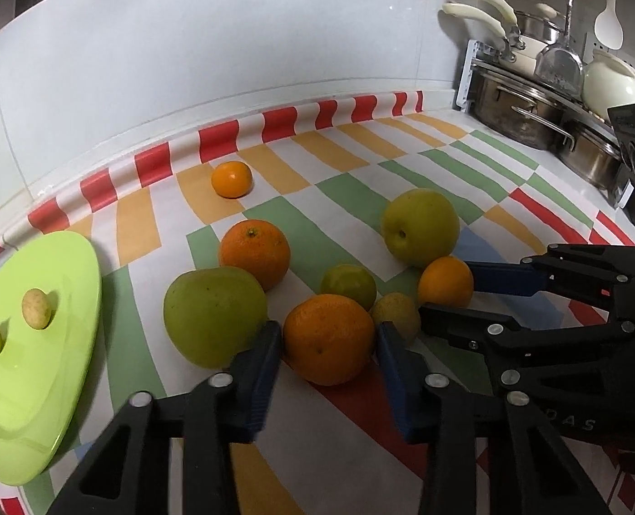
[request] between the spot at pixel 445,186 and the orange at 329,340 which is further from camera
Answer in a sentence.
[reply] For the spot at pixel 445,186 versus the orange at 329,340, the deeper object is the spot at pixel 445,186.
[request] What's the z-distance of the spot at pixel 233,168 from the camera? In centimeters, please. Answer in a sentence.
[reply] The spot at pixel 233,168 sits 21 cm from the camera.
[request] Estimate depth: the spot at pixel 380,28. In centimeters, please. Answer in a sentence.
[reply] Along the camera's viewing axis, the spot at pixel 380,28 is 30 cm out.
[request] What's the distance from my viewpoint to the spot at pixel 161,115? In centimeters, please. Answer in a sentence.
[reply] From where the picture was taken, the spot at pixel 161,115 is about 23 cm away.
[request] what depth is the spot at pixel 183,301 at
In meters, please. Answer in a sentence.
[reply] From where the picture was taken, the spot at pixel 183,301 is about 0.11 m away.
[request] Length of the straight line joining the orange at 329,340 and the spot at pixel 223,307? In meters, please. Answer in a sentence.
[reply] Between the orange at 329,340 and the spot at pixel 223,307, the distance is 0.04 m.
